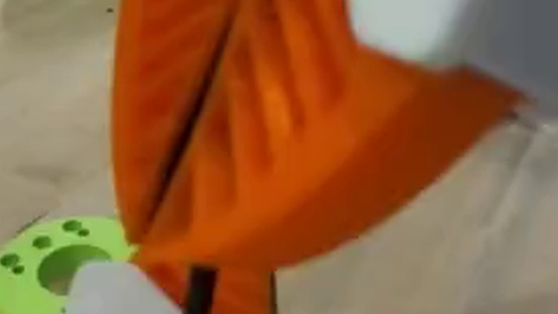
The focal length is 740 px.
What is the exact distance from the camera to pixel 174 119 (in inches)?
5.47

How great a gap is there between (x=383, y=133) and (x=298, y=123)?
0.019 meters

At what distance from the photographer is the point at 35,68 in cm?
57.4

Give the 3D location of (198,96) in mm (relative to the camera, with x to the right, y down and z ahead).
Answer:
(-15, -11, 134)

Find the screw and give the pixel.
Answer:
(198, 306)

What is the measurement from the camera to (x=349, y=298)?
39.1 cm

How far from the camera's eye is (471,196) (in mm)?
476

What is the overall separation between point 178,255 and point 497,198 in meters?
0.388

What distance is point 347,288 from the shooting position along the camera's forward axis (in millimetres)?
397

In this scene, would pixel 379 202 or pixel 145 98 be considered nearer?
pixel 379 202

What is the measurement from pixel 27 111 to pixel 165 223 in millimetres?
434

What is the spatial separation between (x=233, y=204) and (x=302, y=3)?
33 mm

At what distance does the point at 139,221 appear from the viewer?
0.393ft

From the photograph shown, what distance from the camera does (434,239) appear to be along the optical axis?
1.435 feet

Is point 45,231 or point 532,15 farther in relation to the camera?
point 45,231

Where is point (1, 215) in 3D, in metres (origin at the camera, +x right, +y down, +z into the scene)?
(-0.160, 0.033, 0.424)

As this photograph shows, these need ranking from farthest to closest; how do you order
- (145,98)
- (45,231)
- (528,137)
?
(528,137)
(45,231)
(145,98)

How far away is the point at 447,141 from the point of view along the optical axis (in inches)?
3.77
